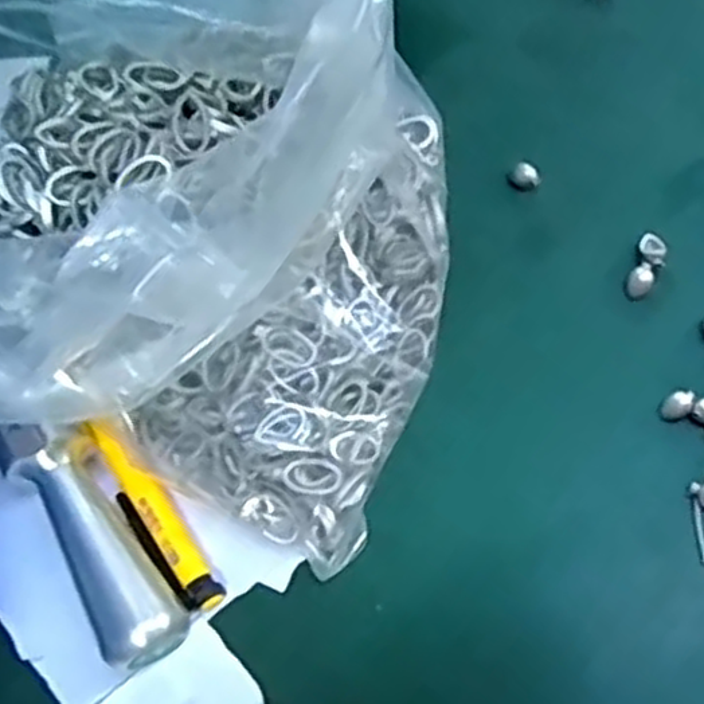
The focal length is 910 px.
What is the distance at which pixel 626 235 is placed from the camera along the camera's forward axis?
276 mm

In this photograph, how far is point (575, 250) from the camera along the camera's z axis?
27.7 cm

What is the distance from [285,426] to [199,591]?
49mm

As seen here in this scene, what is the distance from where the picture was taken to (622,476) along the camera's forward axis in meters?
0.25

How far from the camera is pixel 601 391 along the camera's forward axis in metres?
0.26

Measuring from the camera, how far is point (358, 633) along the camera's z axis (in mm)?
241

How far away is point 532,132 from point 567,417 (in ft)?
0.32

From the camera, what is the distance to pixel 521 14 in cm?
31.7

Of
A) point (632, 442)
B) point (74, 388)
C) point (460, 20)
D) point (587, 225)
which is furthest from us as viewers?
point (460, 20)

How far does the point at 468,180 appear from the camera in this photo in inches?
11.47

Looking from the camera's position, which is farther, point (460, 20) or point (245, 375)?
point (460, 20)

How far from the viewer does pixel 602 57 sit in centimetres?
30.6

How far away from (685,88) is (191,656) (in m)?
0.23

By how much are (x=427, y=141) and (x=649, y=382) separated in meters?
0.10

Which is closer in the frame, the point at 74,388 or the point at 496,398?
the point at 74,388

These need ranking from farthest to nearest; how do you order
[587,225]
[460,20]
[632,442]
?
[460,20] → [587,225] → [632,442]

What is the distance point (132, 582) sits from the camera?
0.24 meters

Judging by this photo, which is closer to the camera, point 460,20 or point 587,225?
point 587,225

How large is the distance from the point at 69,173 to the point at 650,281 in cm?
16.3

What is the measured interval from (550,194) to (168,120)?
112 millimetres

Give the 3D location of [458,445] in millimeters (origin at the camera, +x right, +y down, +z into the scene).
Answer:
(31, 27, 260)

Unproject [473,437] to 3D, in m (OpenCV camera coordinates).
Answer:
(0.036, 0.025, 0.261)

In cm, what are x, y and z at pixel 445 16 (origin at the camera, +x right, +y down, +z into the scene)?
(3.3, -11.1, 31.8)
